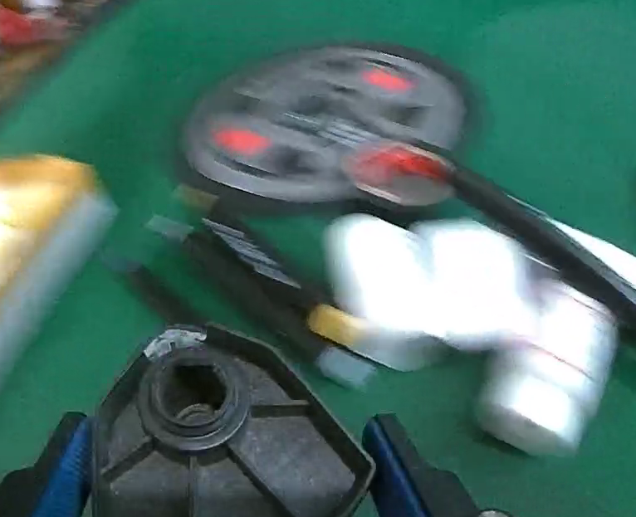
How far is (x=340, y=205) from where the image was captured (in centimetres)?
29.2

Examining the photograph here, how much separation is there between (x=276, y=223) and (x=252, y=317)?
66 millimetres

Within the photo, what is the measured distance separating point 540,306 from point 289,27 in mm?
401

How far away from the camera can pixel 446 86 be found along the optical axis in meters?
0.359

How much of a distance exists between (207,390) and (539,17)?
18.80 inches

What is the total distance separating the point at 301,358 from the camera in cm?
22.8

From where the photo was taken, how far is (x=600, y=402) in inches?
7.39

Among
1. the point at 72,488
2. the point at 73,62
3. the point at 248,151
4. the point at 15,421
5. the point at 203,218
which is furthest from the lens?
the point at 73,62

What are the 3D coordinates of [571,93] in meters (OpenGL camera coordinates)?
(0.193, 0.122, -0.334)

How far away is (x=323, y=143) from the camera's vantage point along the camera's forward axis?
33.4cm

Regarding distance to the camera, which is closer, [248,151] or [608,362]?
[608,362]

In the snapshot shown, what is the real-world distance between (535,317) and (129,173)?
0.294 m

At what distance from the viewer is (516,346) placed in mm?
186

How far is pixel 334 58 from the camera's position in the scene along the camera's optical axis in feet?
1.370

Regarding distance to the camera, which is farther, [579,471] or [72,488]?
[579,471]

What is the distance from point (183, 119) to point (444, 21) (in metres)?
0.261

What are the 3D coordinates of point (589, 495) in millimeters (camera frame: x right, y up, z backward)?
(110, -88, -164)

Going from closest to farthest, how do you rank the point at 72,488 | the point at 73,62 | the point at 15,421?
the point at 72,488
the point at 15,421
the point at 73,62

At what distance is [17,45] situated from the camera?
213.6 cm

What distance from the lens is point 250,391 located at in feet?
0.353

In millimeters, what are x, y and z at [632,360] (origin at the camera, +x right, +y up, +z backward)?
(145, -43, -197)

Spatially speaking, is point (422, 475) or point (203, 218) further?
point (203, 218)

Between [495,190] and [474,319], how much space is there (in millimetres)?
56
